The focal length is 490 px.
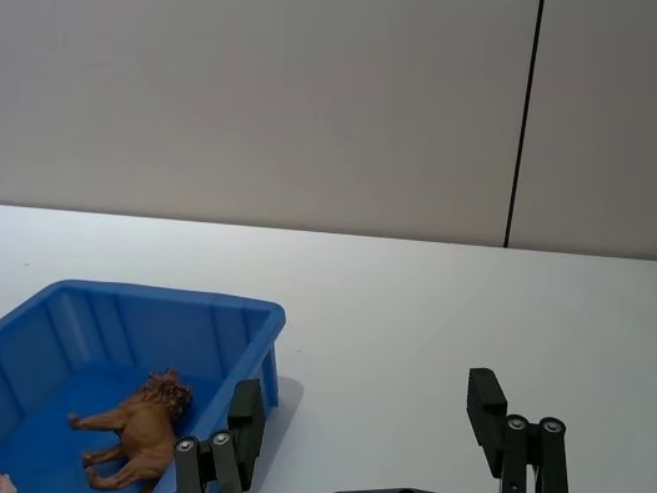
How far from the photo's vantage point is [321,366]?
37.8cm

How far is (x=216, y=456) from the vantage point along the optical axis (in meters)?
0.144

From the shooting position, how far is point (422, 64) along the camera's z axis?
0.484m

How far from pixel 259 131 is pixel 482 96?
0.244 meters

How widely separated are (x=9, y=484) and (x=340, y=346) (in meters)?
0.230

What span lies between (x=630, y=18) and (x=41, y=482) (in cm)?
56.3

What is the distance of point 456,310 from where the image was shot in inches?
17.23

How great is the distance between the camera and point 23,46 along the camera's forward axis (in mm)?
587

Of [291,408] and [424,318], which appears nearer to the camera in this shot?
[291,408]

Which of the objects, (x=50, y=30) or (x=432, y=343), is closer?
(x=432, y=343)

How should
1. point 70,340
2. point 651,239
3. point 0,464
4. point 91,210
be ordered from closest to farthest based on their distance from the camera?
point 0,464, point 70,340, point 651,239, point 91,210

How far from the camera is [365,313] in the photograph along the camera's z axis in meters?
0.437

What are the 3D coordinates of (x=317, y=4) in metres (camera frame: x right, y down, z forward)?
(-0.010, -0.236, 0.486)

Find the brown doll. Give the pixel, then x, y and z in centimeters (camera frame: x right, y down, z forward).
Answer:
(133, 428), at (-11.6, 10.8, 29.2)

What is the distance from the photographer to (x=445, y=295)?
0.459 metres

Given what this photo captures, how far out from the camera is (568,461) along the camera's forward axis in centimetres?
29.0

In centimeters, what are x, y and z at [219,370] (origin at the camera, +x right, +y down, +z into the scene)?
(-7.9, 9.0, 35.7)

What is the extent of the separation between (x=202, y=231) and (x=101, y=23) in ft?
0.820
